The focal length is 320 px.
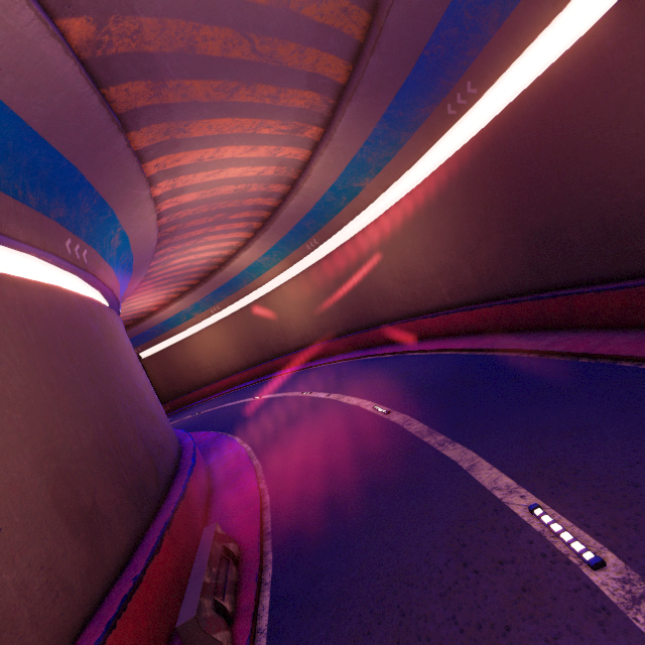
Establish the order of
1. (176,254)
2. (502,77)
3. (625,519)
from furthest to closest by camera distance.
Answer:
(176,254), (502,77), (625,519)

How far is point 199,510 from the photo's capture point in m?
9.16

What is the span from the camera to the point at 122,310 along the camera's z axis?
31688mm

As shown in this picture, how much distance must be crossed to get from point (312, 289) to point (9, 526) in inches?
924

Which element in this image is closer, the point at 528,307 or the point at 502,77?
the point at 502,77

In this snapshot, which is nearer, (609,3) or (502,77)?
(609,3)

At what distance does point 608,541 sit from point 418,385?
8.34m

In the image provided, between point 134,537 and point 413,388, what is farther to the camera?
point 413,388

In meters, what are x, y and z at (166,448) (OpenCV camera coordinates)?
(-5.22, 4.24, 10.82)

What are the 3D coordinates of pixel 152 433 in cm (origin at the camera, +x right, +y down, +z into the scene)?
(-537, 352, 1020)

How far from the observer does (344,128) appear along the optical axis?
1388 cm

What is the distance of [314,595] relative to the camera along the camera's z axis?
5465 millimetres

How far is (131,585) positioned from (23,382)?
4069 millimetres

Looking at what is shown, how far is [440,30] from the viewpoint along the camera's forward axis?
9.53 metres

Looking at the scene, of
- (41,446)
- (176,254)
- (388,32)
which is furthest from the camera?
(176,254)

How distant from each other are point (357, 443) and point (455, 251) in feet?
33.2

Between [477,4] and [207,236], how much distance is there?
18514mm

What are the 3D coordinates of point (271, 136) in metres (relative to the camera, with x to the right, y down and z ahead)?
(-2.22, -8.12, 14.09)

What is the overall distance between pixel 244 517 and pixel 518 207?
13316 mm

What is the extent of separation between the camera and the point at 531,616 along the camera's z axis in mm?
3846

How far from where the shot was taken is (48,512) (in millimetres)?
5273

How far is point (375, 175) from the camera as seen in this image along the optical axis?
54.7ft

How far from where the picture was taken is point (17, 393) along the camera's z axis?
18.6 ft
